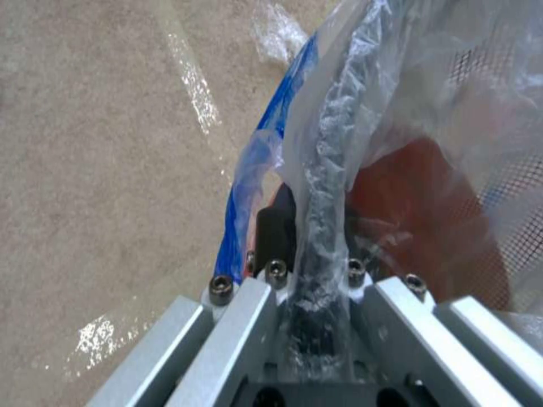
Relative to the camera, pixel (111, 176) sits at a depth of 17.1 inches.
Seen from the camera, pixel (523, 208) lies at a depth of 6.5 inches.
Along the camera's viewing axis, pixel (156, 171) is 18.0 inches out.
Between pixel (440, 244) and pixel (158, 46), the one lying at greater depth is pixel (158, 46).
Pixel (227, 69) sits 22.0 inches from the camera.
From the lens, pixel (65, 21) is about 19.4 inches away.
